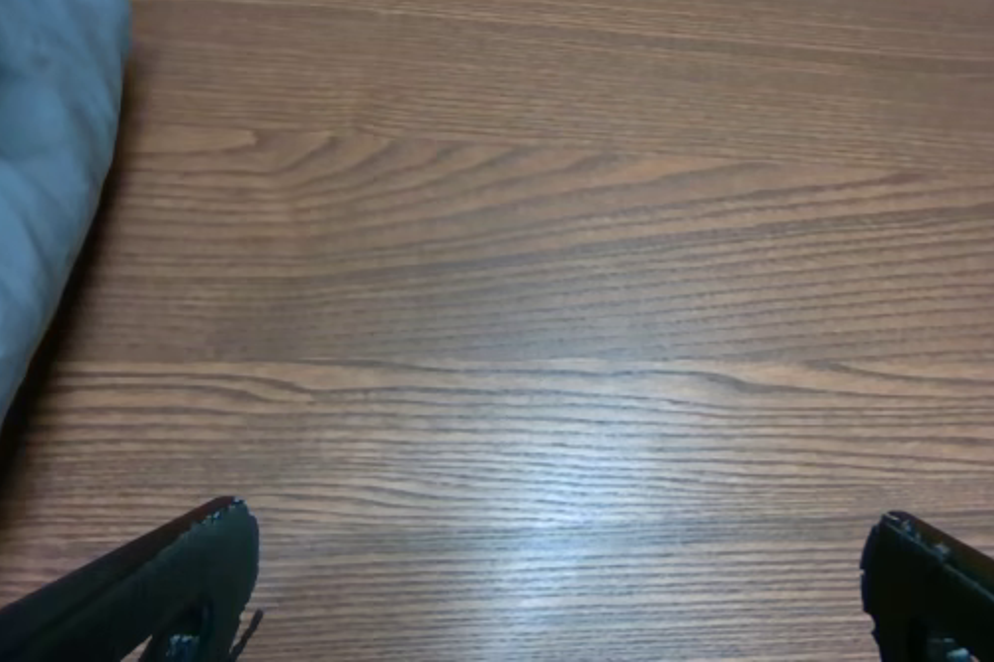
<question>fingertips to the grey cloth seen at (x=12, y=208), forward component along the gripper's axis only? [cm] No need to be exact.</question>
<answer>~15 cm</answer>
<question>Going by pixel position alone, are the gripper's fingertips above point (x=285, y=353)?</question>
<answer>no</answer>
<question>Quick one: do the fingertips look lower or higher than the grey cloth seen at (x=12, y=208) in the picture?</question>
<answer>lower</answer>
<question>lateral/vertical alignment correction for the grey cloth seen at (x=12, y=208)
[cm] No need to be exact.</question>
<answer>19 cm to the left; 1 cm up</answer>
